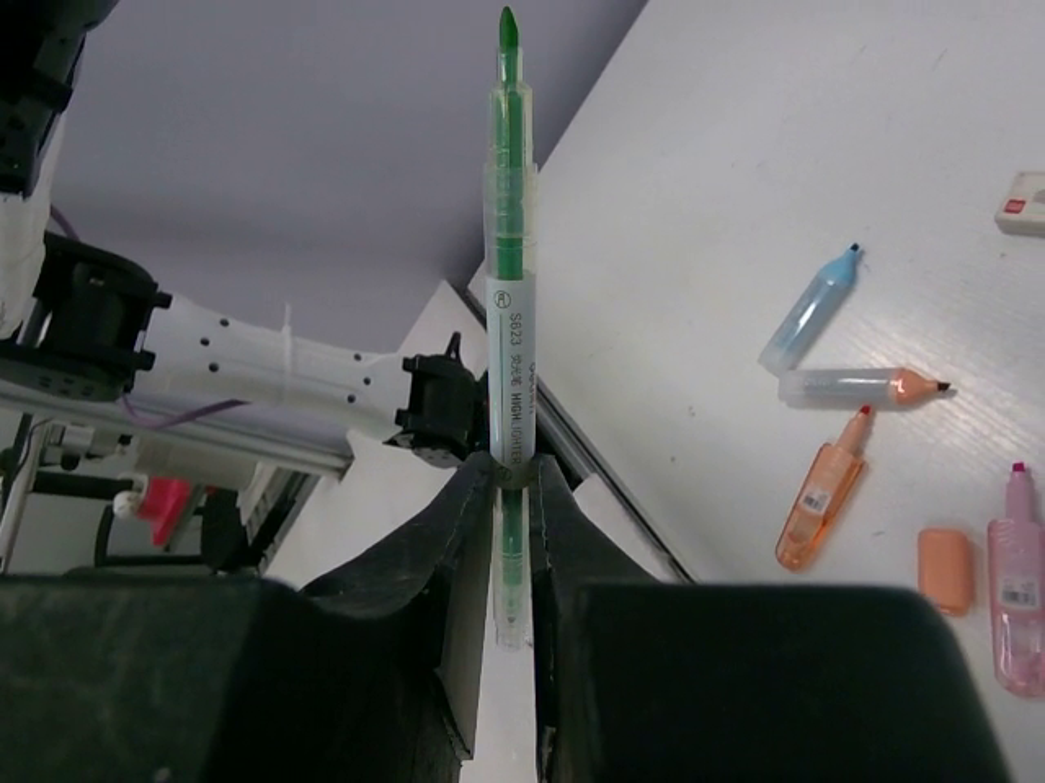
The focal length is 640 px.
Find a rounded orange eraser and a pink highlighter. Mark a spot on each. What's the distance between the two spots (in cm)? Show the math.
Rounded orange eraser: at (942, 566), depth: about 33.7 cm
Pink highlighter: at (1016, 570), depth: about 31.6 cm
Difference across the image: about 2.4 cm
Depth difference = 33.7 - 31.6 = 2.1 cm
Total distance = sqrt(difference across the image^2 + depth difference^2) = sqrt(2.4^2 + 2.1^2) = 3.2 cm
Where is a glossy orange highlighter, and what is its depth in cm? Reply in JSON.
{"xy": [822, 498], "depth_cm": 39.8}
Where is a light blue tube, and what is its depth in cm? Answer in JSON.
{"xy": [812, 312], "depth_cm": 44.4}
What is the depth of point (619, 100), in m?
0.694
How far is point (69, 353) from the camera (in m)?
0.403
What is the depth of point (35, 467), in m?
0.803
